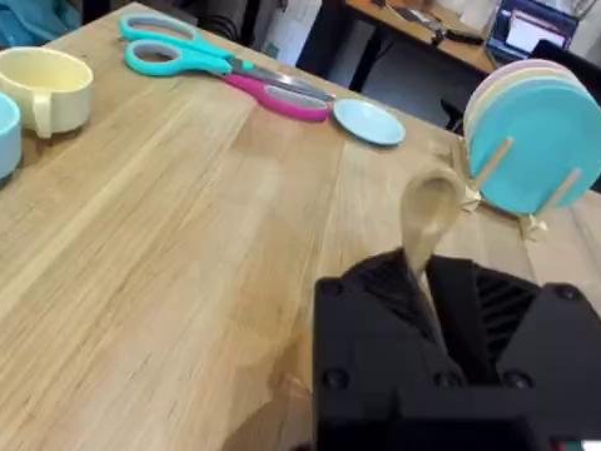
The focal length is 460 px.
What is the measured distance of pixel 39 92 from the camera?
0.878ft

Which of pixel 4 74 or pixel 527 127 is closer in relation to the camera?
pixel 4 74

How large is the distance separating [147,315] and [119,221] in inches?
2.74

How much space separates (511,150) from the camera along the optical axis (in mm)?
397

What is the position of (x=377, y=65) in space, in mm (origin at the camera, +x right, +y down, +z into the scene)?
(353, -730, 2086)

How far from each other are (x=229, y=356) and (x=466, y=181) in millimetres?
288

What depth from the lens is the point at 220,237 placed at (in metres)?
0.290

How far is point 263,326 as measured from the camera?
251 millimetres

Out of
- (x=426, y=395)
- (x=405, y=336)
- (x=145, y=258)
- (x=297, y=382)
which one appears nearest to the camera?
(x=426, y=395)

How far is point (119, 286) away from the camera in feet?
0.791

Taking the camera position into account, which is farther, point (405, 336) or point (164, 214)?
point (164, 214)

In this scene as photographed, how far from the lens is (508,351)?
13.5 cm

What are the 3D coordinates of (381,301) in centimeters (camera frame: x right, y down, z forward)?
(2.8, 2.6, 15.6)

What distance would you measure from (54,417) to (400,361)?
14.5 centimetres

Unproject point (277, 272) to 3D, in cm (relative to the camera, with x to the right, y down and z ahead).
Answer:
(-1.4, 2.9, 28.3)

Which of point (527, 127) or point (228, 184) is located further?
point (527, 127)

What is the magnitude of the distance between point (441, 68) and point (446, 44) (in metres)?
0.478

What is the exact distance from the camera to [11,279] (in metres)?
0.224

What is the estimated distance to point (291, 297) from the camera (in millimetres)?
272

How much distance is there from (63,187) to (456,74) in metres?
2.005

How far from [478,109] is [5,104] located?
0.366 meters

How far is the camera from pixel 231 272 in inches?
10.69

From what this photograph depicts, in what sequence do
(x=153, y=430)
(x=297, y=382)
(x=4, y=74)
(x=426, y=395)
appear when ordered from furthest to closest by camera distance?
(x=4, y=74) > (x=297, y=382) > (x=153, y=430) > (x=426, y=395)
